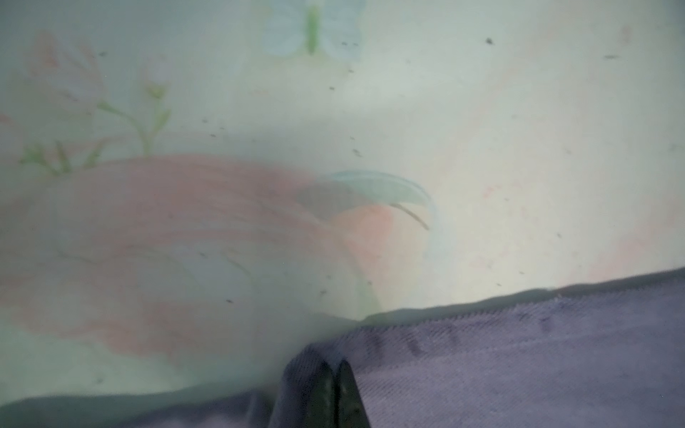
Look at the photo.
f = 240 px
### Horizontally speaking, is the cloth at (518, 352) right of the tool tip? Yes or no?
Yes

